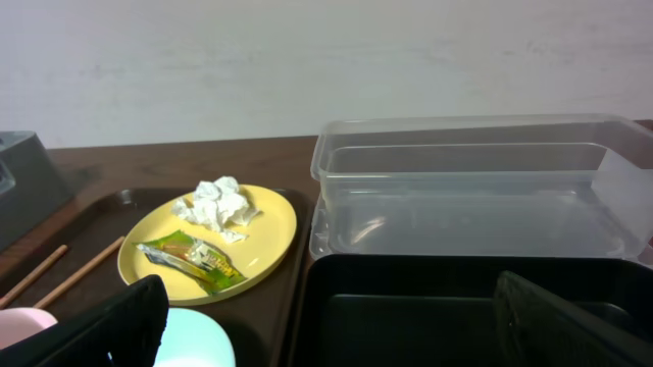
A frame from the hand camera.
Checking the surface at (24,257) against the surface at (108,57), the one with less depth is the surface at (24,257).
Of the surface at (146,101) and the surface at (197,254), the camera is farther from the surface at (146,101).
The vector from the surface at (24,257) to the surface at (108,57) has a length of 36.8 centimeters.
